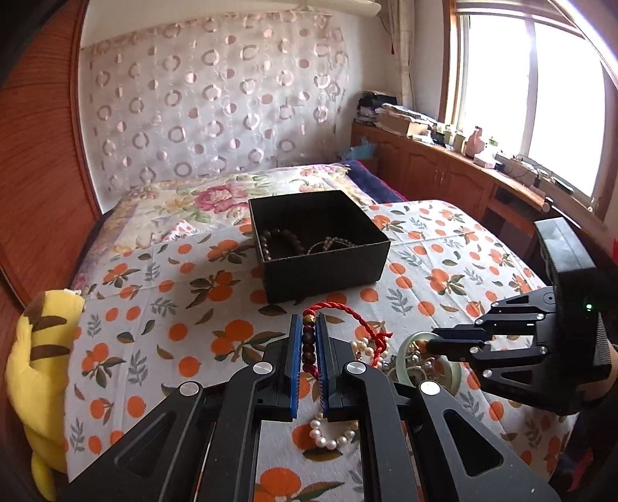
From where the picture was taken, the spot at pixel 440,132 is about 1.474 m away.
The spot at pixel 221,199 has a depth from the camera of 1.032 m.
Of the pair the spot at pixel 378,390 and the spot at pixel 202,199, the one farther out is the spot at pixel 202,199.
For the spot at pixel 160,251 versus the spot at pixel 431,81, closer to the camera is the spot at pixel 160,251.
The distance between the camera and the spot at pixel 233,136 comes out to 1.734 m.
Straight-line distance, the spot at pixel 378,390 to the spot at pixel 160,251: 0.331 m.
